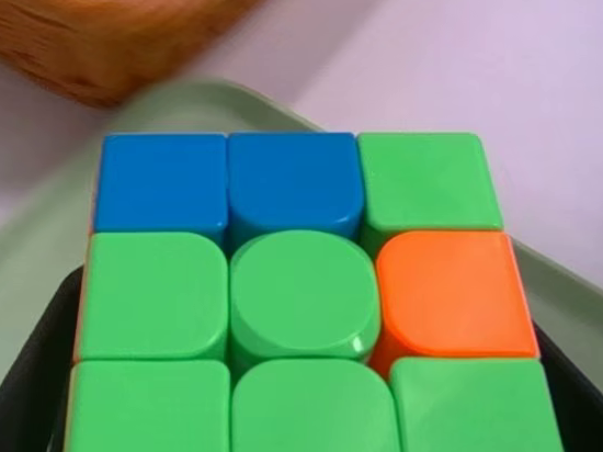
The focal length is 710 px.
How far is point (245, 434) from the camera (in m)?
0.082
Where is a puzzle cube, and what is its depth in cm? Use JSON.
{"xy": [304, 293], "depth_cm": 9.2}
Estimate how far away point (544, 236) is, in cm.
26.4
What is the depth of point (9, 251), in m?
0.245
